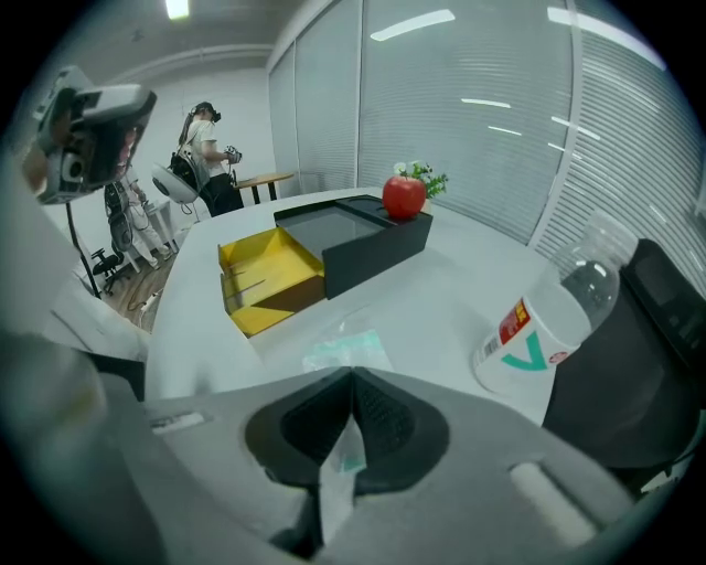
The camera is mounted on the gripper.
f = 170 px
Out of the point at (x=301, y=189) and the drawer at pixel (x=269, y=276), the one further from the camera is the point at (x=301, y=189).
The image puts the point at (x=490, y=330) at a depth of 0.20 m.
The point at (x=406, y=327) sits 0.21 m from the camera.
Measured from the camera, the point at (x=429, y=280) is 0.28 m away.
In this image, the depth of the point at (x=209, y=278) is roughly 0.27 m.
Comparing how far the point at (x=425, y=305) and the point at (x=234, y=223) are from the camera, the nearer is the point at (x=425, y=305).
